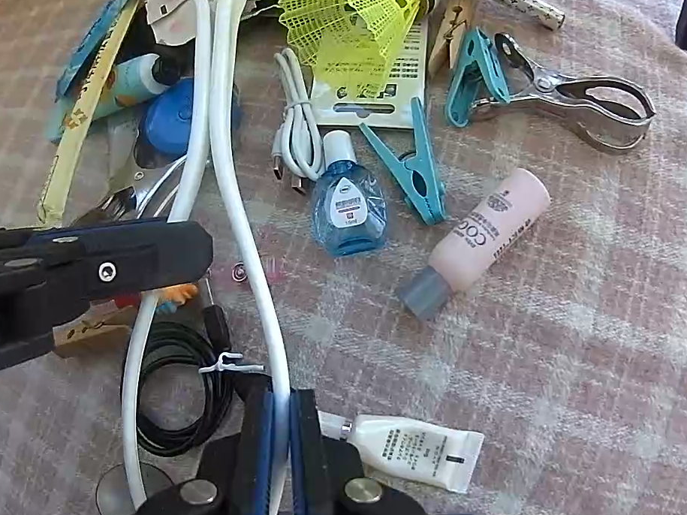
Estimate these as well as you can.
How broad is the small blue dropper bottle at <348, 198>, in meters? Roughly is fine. Just about 0.03 meters.
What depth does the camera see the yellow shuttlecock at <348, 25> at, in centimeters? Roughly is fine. The depth is 21 centimeters.
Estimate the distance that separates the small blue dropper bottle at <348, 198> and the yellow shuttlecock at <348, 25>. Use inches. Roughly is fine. My estimate is 4 inches.
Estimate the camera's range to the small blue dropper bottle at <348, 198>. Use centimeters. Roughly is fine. The depth is 18 centimeters.
